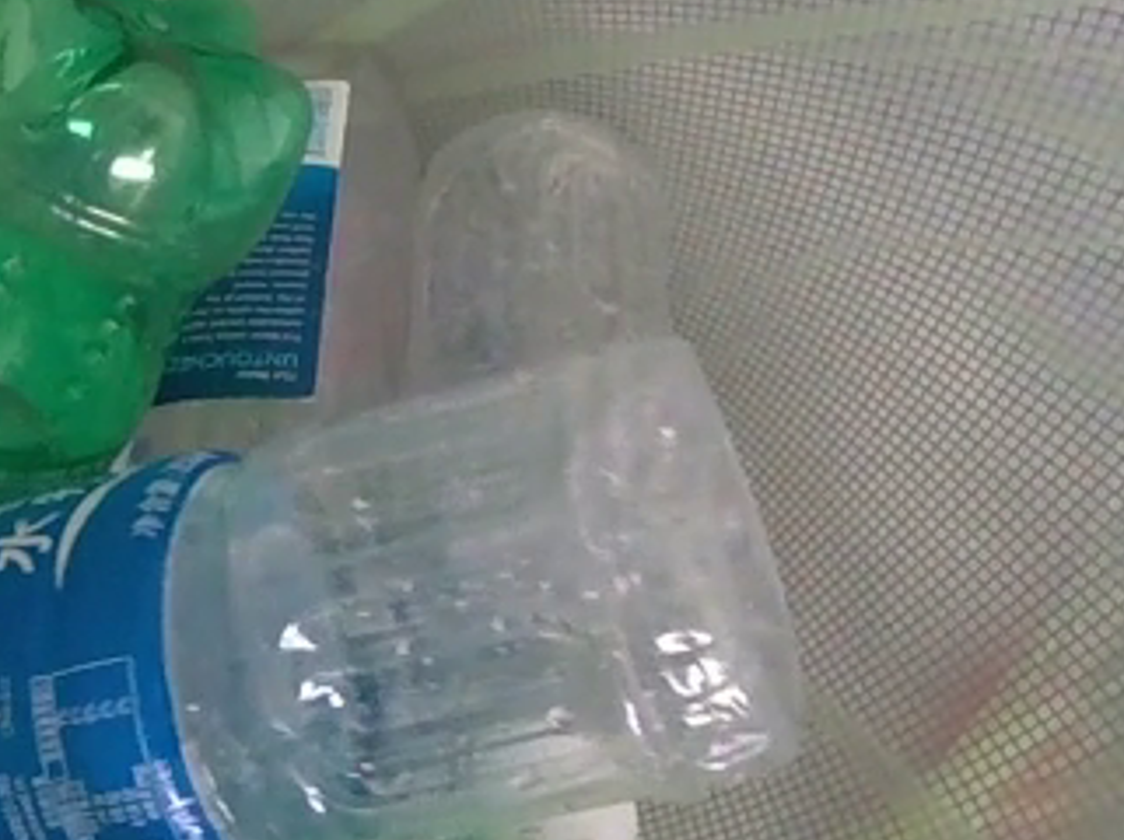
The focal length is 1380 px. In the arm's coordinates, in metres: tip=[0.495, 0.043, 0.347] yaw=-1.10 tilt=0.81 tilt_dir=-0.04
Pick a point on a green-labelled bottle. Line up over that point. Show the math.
Green-labelled bottle: at (92, 152)
Going straight down, the gripper lands at: (197, 665)
Error right in the image ≈ -0.014 m
Error up in the image ≈ 0.071 m
Image right, in the arm's axes = (cos(yaw), sin(yaw)) = (cos(-1.10), sin(-1.10)) = (0.454, -0.891)
Image up, in the arm's axes = (-sin(yaw), cos(yaw)) = (0.891, 0.454)
Move = error right × image right + error up × image up = -0.014 × (0.454, -0.891) + 0.071 × (0.891, 0.454) = (0.057, 0.045) m
New position = tip + move = (0.495, 0.043) + (0.057, 0.045) = (0.552, 0.088) m
Length of the move = √(0.057² + 0.045²) = 0.073 m
Already lined up (within 0.02 m)? 0.073 ≥ 0.02, so no
